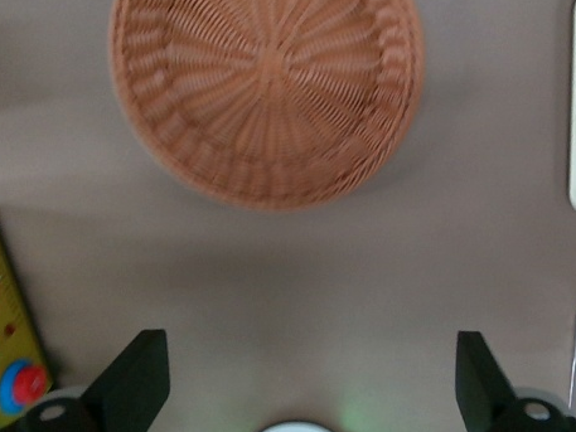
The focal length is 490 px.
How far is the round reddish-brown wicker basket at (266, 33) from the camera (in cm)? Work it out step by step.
Actual size ≈ 28.6 cm
Edges: (111, 49), (421, 49)
Size in pixels = 421 − 111 = 310 px
Distance = focal length × actual size ÷ size in pixels = 490 × 28.6 ÷ 310 = 45.2 cm
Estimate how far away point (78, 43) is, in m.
0.499
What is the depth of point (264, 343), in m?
0.640
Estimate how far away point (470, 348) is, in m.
0.133
